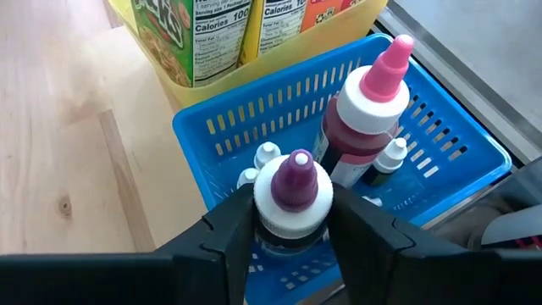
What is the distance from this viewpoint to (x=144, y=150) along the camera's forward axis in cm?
20.9

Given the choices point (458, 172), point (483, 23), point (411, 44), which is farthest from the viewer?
point (483, 23)

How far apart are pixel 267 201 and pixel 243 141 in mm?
112

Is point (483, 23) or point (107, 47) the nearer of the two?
point (107, 47)

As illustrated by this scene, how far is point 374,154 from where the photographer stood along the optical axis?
0.132 metres

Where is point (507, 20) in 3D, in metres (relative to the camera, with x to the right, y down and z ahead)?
(1.346, -0.735, 1.536)

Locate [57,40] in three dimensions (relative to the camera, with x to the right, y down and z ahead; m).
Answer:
(-0.203, -0.107, 0.261)

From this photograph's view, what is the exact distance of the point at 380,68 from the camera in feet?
0.332

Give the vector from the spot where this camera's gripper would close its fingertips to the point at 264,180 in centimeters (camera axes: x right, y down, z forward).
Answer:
(-1.2, -0.9, -1.6)

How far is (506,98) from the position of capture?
1.289m

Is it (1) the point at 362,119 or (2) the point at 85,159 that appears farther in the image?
(2) the point at 85,159

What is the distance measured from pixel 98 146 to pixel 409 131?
0.230 m

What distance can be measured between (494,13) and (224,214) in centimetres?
214.5

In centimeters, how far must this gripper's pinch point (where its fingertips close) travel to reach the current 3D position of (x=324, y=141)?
4.3

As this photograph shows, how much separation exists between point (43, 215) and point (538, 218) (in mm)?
286

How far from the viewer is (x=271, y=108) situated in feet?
0.608

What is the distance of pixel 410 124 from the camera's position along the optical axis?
18.8 centimetres

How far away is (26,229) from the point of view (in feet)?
0.596

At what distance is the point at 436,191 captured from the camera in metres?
0.173

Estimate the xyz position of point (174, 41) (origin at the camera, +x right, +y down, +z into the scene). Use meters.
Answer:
(-0.056, -0.065, 0.162)

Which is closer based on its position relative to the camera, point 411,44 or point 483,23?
point 411,44

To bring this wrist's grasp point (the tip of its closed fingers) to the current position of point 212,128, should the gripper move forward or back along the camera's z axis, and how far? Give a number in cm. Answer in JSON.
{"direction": "forward", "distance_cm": 6.2}

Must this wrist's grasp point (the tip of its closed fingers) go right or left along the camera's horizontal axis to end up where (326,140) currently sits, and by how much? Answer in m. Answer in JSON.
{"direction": "right", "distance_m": 0.018}

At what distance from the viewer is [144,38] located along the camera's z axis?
0.205m

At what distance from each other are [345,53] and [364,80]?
80 millimetres

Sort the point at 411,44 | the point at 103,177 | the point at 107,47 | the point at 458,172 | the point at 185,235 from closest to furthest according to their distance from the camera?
the point at 185,235
the point at 411,44
the point at 458,172
the point at 103,177
the point at 107,47

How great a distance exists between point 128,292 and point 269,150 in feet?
0.414
